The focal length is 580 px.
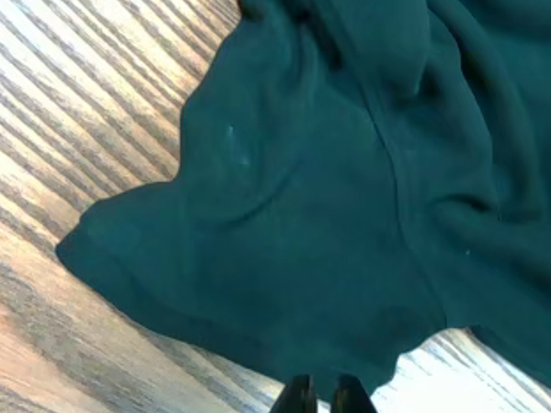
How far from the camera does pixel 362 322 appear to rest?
25.5 centimetres

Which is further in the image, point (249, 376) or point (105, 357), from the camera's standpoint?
point (249, 376)

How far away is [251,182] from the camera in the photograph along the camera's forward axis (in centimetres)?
22.0

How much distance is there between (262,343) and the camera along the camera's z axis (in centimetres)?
23.9

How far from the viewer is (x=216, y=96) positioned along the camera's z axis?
216mm

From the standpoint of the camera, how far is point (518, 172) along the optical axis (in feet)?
0.88

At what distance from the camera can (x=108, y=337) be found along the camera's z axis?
221 mm

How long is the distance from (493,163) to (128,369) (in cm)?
18.4

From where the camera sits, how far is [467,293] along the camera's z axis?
10.77 inches

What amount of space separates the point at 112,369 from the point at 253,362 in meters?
0.06

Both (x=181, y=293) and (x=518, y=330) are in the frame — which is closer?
(x=181, y=293)

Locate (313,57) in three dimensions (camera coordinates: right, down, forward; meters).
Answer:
(0.015, -0.059, 0.224)

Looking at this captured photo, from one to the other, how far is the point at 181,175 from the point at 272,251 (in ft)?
0.15

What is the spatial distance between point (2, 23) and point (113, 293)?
0.323ft

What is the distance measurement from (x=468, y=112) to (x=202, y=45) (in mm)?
116

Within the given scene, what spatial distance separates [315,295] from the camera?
0.24 metres

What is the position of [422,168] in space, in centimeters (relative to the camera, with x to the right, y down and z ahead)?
(6.5, -1.7, 24.7)

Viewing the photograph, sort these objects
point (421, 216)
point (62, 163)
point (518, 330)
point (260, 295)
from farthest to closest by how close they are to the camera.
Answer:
point (518, 330)
point (421, 216)
point (260, 295)
point (62, 163)

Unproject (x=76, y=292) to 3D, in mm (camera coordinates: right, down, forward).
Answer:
(-71, 31, 214)

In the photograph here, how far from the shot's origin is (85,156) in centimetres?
20.8

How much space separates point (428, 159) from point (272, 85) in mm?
78

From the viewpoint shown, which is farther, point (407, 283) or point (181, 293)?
point (407, 283)

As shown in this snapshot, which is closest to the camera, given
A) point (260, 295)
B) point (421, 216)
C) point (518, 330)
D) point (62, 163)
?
point (62, 163)
